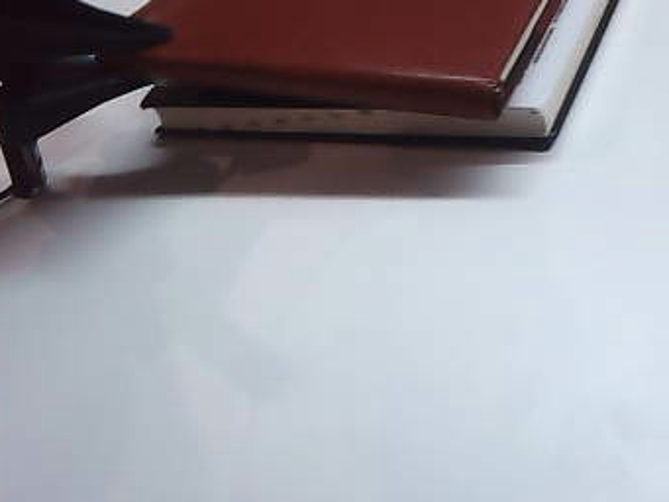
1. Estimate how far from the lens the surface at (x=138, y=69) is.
471 millimeters
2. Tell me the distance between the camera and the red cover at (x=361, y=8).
447 millimeters
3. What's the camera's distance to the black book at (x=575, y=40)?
416 millimeters
